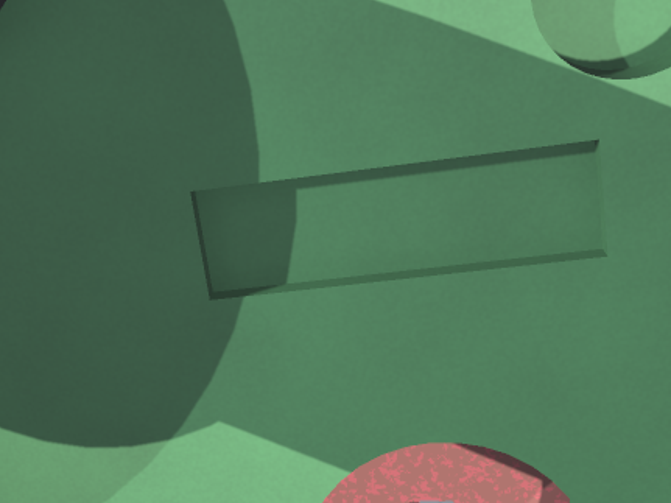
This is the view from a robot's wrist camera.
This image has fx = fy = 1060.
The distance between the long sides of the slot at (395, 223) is 0.7 inches.
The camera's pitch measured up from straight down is 19°.
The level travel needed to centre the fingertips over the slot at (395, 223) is 1.2 inches.
